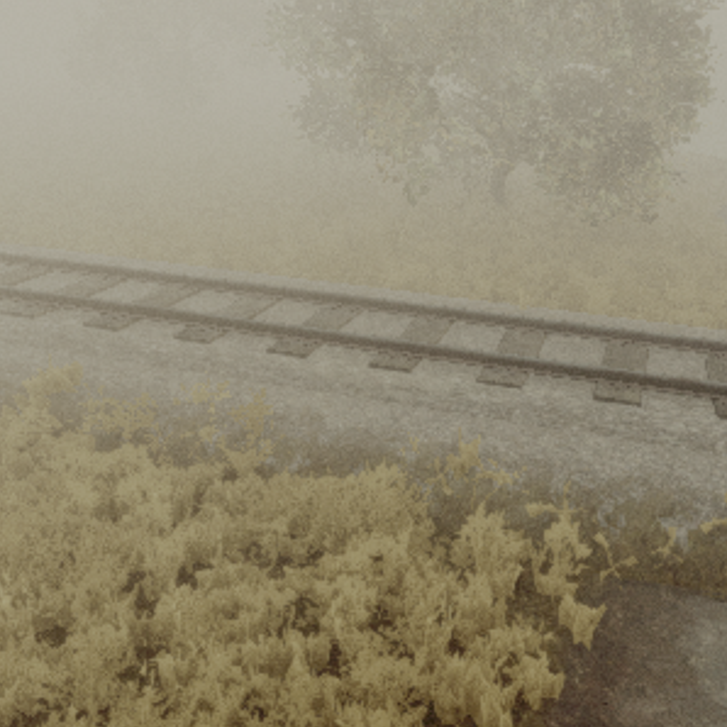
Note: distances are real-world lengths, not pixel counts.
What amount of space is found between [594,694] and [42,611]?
435 cm

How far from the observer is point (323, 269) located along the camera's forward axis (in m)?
14.5

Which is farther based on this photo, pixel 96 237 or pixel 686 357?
pixel 96 237

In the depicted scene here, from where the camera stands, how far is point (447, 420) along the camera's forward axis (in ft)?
29.2

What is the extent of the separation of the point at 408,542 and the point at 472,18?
12152mm

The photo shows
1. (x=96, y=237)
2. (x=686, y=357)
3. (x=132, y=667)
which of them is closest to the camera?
(x=132, y=667)

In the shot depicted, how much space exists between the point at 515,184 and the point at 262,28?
916 inches

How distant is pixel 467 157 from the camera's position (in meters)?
22.8

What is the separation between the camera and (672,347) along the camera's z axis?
33.9ft

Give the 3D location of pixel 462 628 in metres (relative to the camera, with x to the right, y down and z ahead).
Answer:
(0.81, 2.03, 6.29)

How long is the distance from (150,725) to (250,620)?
3.78 feet

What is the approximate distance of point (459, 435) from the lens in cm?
815

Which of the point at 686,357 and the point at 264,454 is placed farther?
the point at 686,357

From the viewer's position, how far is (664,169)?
16.1 m

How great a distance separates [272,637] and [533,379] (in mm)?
4764

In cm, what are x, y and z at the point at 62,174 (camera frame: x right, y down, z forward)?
(-925, -604, 2517)

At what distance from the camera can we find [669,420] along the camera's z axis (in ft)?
27.9

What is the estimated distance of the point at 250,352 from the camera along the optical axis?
10.4 m

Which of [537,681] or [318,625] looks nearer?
[537,681]

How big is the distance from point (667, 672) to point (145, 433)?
595 cm

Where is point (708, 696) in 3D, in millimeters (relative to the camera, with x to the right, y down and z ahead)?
(2641, 2497, 5927)

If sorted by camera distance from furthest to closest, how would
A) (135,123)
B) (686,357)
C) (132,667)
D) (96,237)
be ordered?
1. (135,123)
2. (96,237)
3. (686,357)
4. (132,667)
